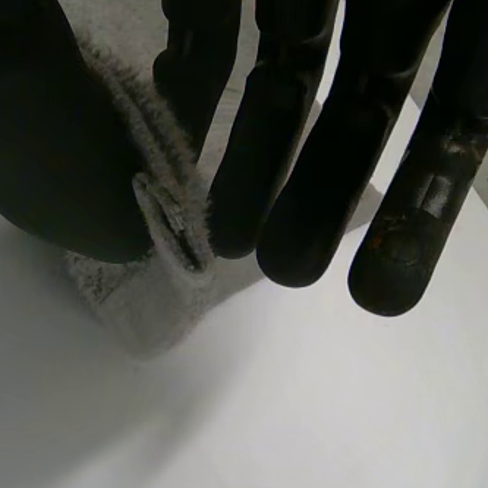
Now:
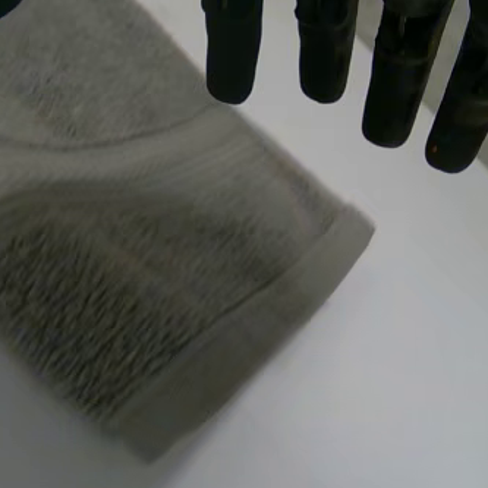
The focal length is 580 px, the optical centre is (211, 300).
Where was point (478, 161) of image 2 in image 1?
out of view
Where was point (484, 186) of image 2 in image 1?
out of view
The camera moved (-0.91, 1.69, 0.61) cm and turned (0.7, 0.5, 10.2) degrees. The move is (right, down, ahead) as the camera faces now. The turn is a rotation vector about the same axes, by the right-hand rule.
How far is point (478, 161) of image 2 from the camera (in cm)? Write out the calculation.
In image 1: out of view, so can't triangulate
Depth by eye ~ 62.2 cm
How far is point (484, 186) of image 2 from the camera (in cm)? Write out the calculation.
In image 1: out of view, so can't triangulate
Depth by eye ~ 59.0 cm
